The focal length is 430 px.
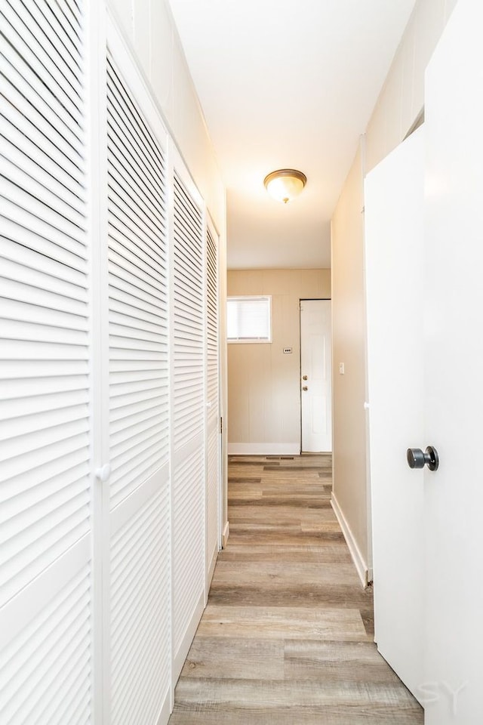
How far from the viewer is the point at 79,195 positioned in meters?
0.83

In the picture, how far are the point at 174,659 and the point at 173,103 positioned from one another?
2058mm

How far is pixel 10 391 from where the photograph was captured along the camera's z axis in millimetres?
623

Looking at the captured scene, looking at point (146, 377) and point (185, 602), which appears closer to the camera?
point (146, 377)

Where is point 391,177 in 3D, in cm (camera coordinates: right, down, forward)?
(56, -70, 163)

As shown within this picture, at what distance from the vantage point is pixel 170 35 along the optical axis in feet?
5.21

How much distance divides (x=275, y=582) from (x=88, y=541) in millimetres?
1897

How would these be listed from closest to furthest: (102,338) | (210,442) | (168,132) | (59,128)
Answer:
(59,128) → (102,338) → (168,132) → (210,442)

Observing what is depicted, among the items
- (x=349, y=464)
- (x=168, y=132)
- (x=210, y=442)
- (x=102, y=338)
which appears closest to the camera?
(x=102, y=338)

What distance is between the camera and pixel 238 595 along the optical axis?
2334mm

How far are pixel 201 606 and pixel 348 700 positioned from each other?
79cm

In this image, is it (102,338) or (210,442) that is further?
(210,442)

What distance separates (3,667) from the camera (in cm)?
60

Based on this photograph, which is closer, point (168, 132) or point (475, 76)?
point (475, 76)

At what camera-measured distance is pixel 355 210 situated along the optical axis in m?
2.78

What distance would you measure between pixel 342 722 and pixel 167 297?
159 cm

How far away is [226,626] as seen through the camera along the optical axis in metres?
2.05

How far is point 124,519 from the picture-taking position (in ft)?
3.53

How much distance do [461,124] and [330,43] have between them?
1195 mm

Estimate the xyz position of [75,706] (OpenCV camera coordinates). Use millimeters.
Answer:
(-311, 644, 809)

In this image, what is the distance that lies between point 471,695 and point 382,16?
211 centimetres

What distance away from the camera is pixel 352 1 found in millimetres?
1548

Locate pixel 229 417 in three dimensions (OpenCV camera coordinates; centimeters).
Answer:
(-17, 75, 591)
